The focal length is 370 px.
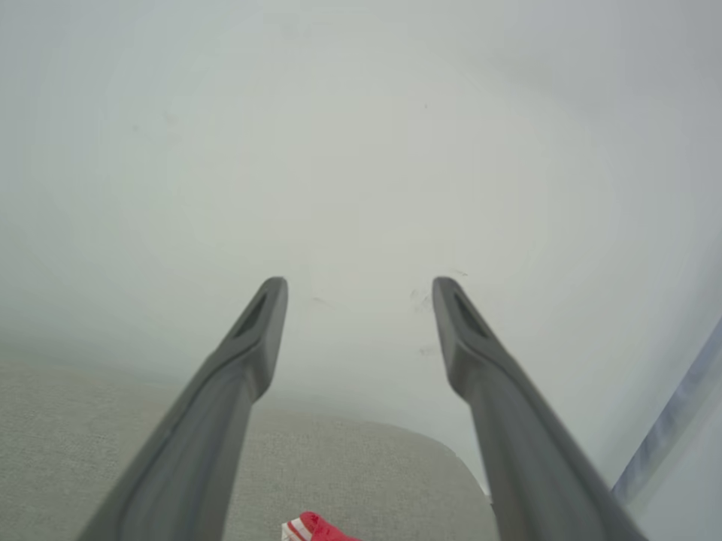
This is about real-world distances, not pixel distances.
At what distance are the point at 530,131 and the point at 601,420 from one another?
56.9cm

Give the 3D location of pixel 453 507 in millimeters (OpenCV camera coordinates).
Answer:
(93, 238, 367)

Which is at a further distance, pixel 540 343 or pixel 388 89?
pixel 540 343

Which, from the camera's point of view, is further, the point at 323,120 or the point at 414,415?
the point at 414,415

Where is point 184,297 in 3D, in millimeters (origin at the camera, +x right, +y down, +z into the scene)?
(-273, 42, 564)

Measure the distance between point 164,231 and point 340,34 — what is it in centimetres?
36.4

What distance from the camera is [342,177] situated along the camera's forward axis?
1.708ft

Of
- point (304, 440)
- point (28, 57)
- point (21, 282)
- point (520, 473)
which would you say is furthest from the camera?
point (21, 282)

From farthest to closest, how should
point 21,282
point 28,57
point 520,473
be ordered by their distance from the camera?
point 21,282 > point 28,57 > point 520,473

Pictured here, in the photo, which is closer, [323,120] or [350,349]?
[323,120]

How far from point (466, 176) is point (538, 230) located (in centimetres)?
14.8

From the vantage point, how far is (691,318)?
2.116ft

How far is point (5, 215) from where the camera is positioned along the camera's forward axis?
0.504 m

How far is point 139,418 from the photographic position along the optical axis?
13.71 inches

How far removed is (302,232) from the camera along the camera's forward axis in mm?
543

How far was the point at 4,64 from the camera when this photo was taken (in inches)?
17.42

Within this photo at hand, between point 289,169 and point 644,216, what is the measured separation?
1.830ft

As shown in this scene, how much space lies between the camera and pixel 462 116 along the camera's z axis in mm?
506

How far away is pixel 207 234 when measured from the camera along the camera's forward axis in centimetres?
53.4

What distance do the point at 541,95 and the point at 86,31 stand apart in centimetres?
60.5

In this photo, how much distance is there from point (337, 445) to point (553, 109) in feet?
1.722

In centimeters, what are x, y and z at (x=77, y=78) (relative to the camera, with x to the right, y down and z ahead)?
(-36.9, -25.0, 45.5)

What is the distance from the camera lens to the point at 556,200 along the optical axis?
556mm
